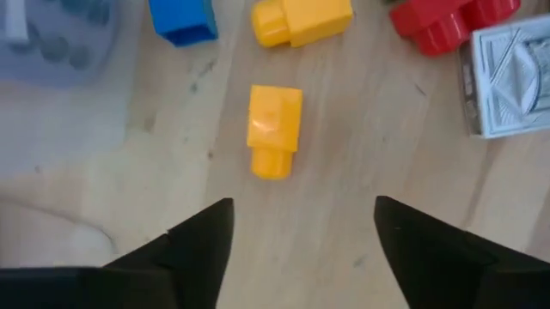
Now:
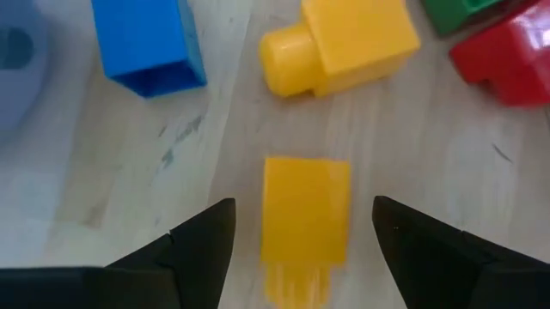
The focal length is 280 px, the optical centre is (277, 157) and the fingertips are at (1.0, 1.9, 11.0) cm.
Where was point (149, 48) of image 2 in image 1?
[181, 15]
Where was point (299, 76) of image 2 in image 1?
[275, 33]
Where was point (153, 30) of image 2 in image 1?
[183, 3]
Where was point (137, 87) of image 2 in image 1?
[173, 39]
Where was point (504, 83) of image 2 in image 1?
[417, 39]
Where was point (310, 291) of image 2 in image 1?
[278, 164]
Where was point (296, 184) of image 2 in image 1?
[268, 101]
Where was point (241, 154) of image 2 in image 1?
[240, 86]
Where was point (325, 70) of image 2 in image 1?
[290, 30]
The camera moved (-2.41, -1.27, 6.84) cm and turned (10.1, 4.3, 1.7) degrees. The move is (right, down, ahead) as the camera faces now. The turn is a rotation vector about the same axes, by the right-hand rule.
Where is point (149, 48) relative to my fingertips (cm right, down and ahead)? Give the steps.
In image 1: (181, 15)
Lens distortion: small
Without the rotation = (181, 15) rotated by (-10.1, -4.3, -1.7) degrees = (161, 72)
Parallax in y = 72 - 48 = 24 px
Pixels from centre = 72 - 157 = -85 px
Depth = (focal length * move down - pixels from centre * move ahead) / parallax = (280 * (-1.27) - (-85) * 6.84) / 24 = (-355.6 - (-581.4)) / 24 = 225.8 / 24 = 9.4 cm
Right of the camera = (x - centre x) * depth / focal length = (149 - 277) * 9.4 / 280 = -4.3 cm
Down from the camera = (y - centre y) * depth / focal length = (48 - 157) * 9.4 / 280 = -3.7 cm
Offset = (right, down, depth) - fingertips = (-4.3, -3.7, 9.4) - (1.0, 1.9, 11.0) = (-5.3, -5.6, -1.6) cm
If I closed now, would that point be between the fingertips? no
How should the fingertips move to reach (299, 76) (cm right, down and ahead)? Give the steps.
In image 1: (275, 33)
Lens distortion: small
Without the rotation = (275, 33) rotated by (-10.1, -4.3, -1.7) degrees = (252, 88)
Parallax in x = 252 - 299 = -47 px
Pixels from centre = 252 - 277 = -25 px
Depth = (focal length * move right - pixels from centre * move ahead) / parallax = (280 * (-2.41) - (-25) * 6.84) / (-47) = (-674.8 - (-171)) / (-47) = -503.8 / (-47) = 10.7 cm
Right of the camera = (x - centre x) * depth / focal length = (299 - 277) * 10.7 / 280 = 0.8 cm
Down from the camera = (y - centre y) * depth / focal length = (76 - 157) * 10.7 / 280 = -3.1 cm
Offset = (right, down, depth) - fingertips = (0.8, -3.1, 10.7) - (1.0, 1.9, 11.0) = (-0.2, -5.0, -0.3) cm
If I closed now, would that point be between the fingertips? no
